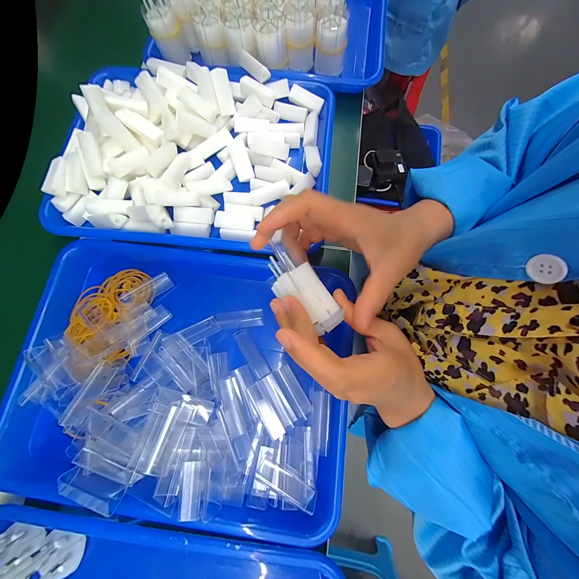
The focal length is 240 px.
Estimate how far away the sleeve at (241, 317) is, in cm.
27.2
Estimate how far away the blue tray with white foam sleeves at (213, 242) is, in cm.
29.1
